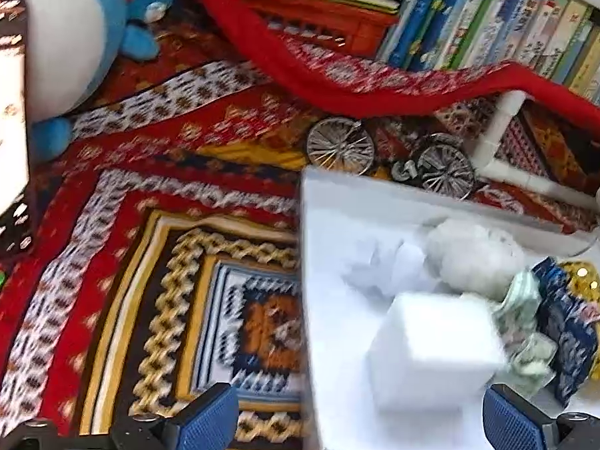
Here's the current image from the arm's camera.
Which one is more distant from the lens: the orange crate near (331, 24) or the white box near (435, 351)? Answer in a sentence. Between the orange crate near (331, 24) and the white box near (435, 351), the one lying at greater depth is the orange crate.
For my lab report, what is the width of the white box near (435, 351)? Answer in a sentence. The breadth of the white box near (435, 351) is about 79mm.
